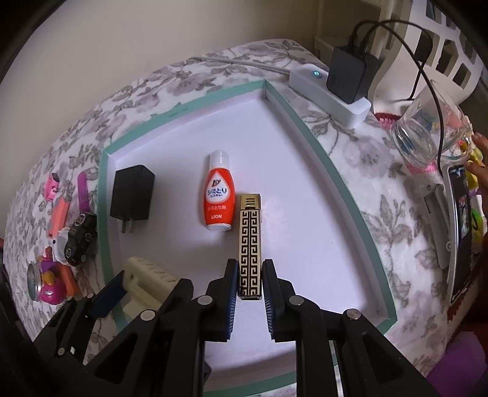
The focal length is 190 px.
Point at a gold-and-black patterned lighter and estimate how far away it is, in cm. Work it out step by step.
Pixel: (249, 219)
Endpoints: (249, 194), (249, 299)
Apparent span = 299 − 194 = 105 px
Real span ≈ 8.1 cm
Depth = focal length × real span / apparent span = 190 × 8.1 / 105 = 14.7 cm
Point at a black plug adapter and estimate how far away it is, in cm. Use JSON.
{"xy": [353, 71], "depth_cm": 12.7}
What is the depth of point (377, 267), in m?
0.123
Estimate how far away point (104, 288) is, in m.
0.114
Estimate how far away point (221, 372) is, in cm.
12.7
